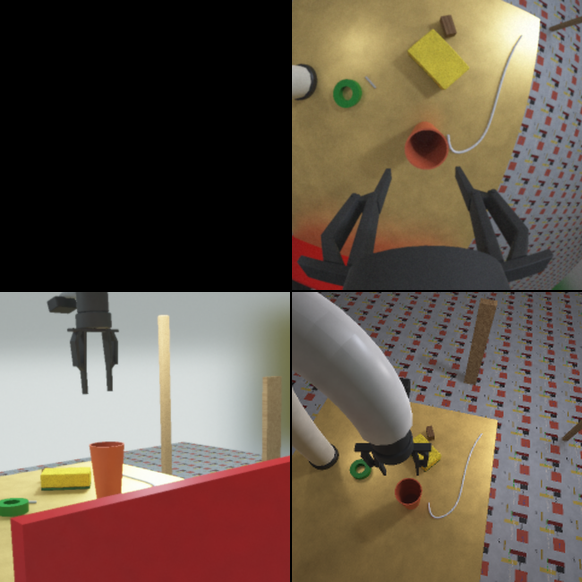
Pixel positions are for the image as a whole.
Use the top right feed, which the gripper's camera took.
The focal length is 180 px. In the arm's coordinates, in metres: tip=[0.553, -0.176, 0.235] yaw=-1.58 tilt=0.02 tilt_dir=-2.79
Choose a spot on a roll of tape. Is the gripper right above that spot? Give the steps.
Roll of tape: at (339, 93)
Spot straight below the gripper: (420, 128)
Offset right in the image ~ -0.174 m
Offset up in the image ~ 0.092 m
Image right, in the arm's axes = (cos(yaw), sin(yaw)) = (cos(-1.58), sin(-1.58)) = (-0.009, -1.000)
Image up, in the arm's axes = (-sin(yaw), cos(yaw)) = (1.000, -0.009)
Move = offset right * image right + offset up * image up = -0.174 * (-0.009, -1.000) + 0.092 * (1.000, -0.009) = (0.094, 0.173) m
Goal = tip + move = (0.553, -0.176) + (0.094, 0.173) = (0.647, -0.003) m
Length of the move = sqrt(0.094**2 + 0.173**2) = 0.197 m
Lined up (within 0.02 m)? 0.197 >= 0.02, so no
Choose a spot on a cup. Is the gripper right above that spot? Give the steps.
Cup: at (426, 147)
Spot straight below the gripper: (420, 128)
Offset right in the image ~ 0.008 m
Offset up in the image ~ -0.035 m
Image right, in the arm's axes = (cos(yaw), sin(yaw)) = (cos(-1.58), sin(-1.58)) = (-0.009, -1.000)
Image up, in the arm's axes = (-sin(yaw), cos(yaw)) = (1.000, -0.009)
Move = offset right * image right + offset up * image up = 0.008 * (-0.009, -1.000) + (-0.035) * (1.000, -0.009) = (-0.035, -0.008) m
Goal = tip + move = (0.553, -0.176) + (-0.035, -0.008) = (0.518, -0.184) m
Length of the move = sqrt((-0.035)**2 + (-0.008)**2) = 0.036 m
Lined up (within 0.02 m)? 0.036 >= 0.02, so no
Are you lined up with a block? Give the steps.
Block: at (447, 26)
Spot straight below the gripper: (420, 128)
Offset right in the image ~ 0.062 m
Offset up in the image ~ 0.218 m
Image right, in the arm's axes = (cos(yaw), sin(yaw)) = (cos(-1.58), sin(-1.58)) = (-0.009, -1.000)
Image up, in the arm's axes = (-sin(yaw), cos(yaw)) = (1.000, -0.009)
Move = offset right * image right + offset up * image up = 0.062 * (-0.009, -1.000) + 0.218 * (1.000, -0.009) = (0.217, -0.064) m
Goal = tip + move = (0.553, -0.176) + (0.217, -0.064) = (0.770, -0.240) m
Length of the move = sqrt(0.217**2 + (-0.064)**2) = 0.226 m
Lined up (within 0.02 m)? 0.226 >= 0.02, so no
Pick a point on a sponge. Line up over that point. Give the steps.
Sponge: at (438, 59)
Spot straight below the gripper: (420, 128)
Offset right in the image ~ 0.038 m
Offset up in the image ~ 0.141 m
Image right, in the arm's axes = (cos(yaw), sin(yaw)) = (cos(-1.58), sin(-1.58)) = (-0.009, -1.000)
Image up, in the arm's axes = (-sin(yaw), cos(yaw)) = (1.000, -0.009)
Move = offset right * image right + offset up * image up = 0.038 * (-0.009, -1.000) + 0.141 * (1.000, -0.009) = (0.141, -0.039) m
Goal = tip + move = (0.553, -0.176) + (0.141, -0.039) = (0.694, -0.215) m
Length of the move = sqrt(0.141**2 + (-0.039)**2) = 0.146 m
Lined up before the move (within 0.02 m)? 0.146 >= 0.02, so no
